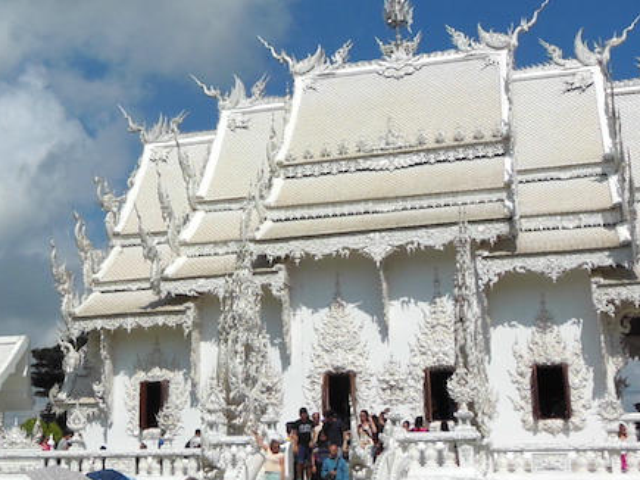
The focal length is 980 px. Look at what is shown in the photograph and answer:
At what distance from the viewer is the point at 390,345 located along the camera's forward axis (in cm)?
1893

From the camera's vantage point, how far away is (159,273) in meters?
20.2

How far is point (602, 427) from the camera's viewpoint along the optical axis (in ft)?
58.2

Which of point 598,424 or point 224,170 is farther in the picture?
point 224,170

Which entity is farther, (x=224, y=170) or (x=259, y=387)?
(x=224, y=170)

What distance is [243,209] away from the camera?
20355mm

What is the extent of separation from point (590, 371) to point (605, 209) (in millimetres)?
2980

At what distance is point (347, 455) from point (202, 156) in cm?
1324

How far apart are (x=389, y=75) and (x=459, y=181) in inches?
176

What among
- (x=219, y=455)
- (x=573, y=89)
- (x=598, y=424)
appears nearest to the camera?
(x=219, y=455)

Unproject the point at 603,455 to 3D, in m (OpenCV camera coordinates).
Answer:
(3.70, 2.82, 13.39)

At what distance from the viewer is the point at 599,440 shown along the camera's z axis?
1762 cm

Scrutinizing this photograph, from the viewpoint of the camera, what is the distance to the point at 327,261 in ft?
64.8

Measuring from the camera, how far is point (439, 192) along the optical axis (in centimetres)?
1913

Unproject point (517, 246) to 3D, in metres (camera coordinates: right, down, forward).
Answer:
(3.59, 0.11, 18.48)

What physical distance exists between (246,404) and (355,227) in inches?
171

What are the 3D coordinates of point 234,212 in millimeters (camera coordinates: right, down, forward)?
(-1924, -613, 21972)

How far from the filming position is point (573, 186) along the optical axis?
64.6ft

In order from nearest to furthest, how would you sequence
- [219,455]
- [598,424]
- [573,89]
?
[219,455]
[598,424]
[573,89]

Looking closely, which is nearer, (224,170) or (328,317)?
(328,317)

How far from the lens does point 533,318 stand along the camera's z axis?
61.1 ft

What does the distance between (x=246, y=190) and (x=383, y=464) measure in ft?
39.0

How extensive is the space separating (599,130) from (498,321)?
483cm
